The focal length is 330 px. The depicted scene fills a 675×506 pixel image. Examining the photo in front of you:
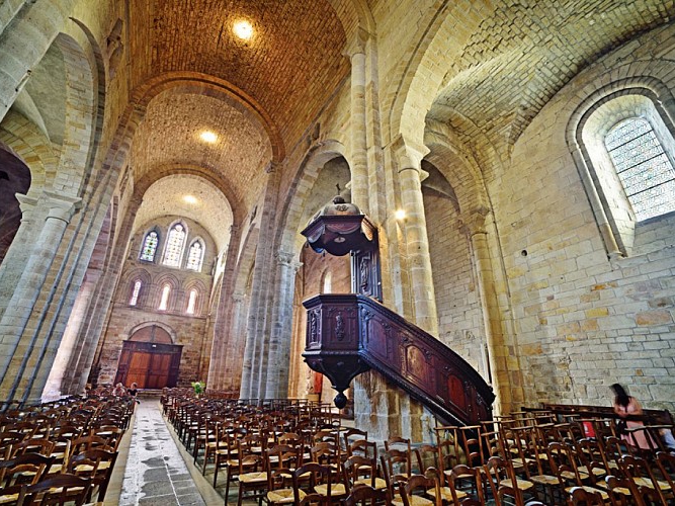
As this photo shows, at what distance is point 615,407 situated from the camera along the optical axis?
5194 millimetres

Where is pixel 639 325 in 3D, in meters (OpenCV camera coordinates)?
(5.20, 1.25, 5.51)

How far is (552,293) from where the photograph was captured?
6.87 metres

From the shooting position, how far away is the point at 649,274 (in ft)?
18.3

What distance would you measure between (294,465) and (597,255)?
6587mm

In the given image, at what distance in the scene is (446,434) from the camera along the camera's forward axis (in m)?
4.12

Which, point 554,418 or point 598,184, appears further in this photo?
point 598,184

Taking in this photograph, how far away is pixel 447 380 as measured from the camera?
410cm

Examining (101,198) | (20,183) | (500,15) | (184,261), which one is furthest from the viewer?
(184,261)

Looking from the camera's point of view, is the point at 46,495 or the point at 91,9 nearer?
the point at 46,495

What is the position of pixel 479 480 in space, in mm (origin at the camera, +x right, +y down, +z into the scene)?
(940, 1504, 2137)

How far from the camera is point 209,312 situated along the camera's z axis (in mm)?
21023

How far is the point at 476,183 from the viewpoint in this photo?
878cm

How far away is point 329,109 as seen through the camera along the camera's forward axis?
30.6 ft

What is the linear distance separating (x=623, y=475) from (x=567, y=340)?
4522 millimetres

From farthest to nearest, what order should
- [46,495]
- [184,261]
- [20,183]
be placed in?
[184,261] → [20,183] → [46,495]

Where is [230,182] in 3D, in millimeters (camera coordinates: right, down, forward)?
(-5246, -3453, 16066)

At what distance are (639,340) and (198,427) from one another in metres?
7.23

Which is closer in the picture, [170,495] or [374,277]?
[170,495]

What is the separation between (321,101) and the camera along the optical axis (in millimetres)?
9971

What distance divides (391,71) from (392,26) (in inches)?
52.2

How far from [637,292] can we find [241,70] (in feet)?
40.7

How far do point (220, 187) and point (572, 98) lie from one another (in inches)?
557
